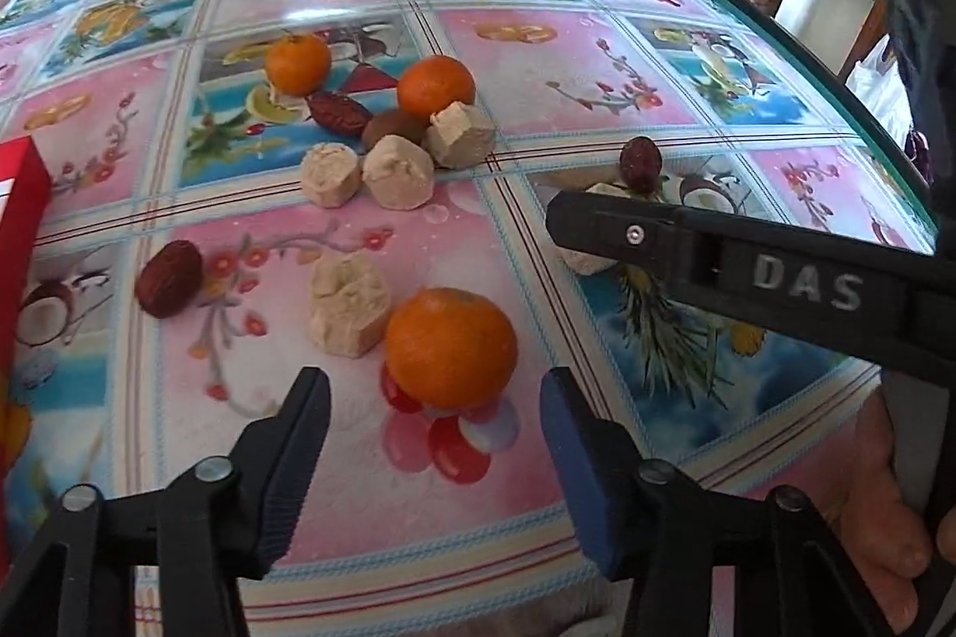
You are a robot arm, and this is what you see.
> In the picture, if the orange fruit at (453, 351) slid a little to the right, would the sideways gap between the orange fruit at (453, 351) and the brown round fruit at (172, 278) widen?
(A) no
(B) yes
B
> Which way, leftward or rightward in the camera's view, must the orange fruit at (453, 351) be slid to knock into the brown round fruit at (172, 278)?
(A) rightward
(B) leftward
B
